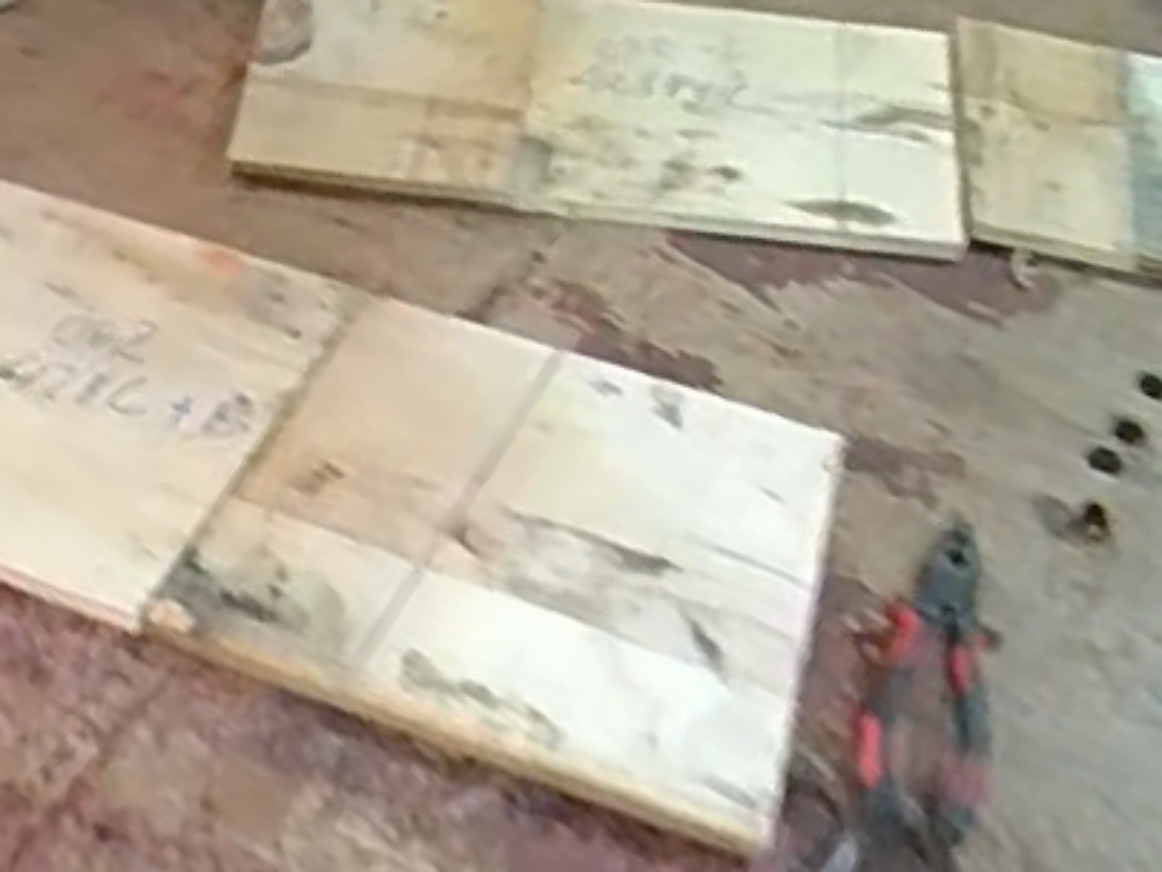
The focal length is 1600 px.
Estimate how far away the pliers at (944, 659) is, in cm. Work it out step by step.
Opposite edges: (968, 523), (917, 835)
Physical size across the view ≈ 14.6 cm
Apparent size = sqrt((968 - 917)^2 + (835 - 523)^2) = 316 px
Distance = focal length * physical size / apparent size = 1600 * 14.6 / 316 = 73.9 cm
